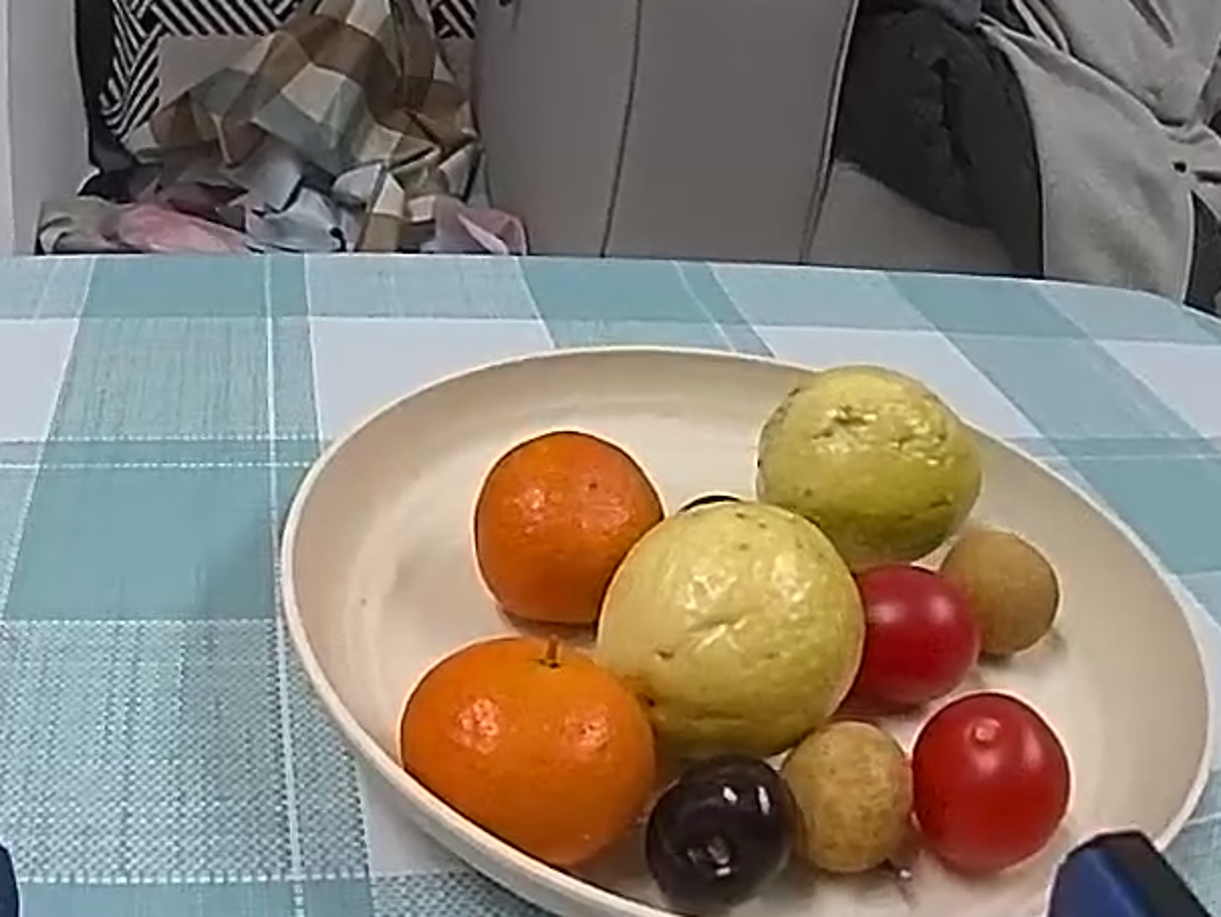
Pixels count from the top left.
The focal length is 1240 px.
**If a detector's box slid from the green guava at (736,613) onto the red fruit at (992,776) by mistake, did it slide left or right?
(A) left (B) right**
(B)

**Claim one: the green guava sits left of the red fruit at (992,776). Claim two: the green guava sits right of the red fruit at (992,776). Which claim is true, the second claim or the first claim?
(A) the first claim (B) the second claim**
(A)

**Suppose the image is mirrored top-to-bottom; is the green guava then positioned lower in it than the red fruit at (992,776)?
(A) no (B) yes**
(B)

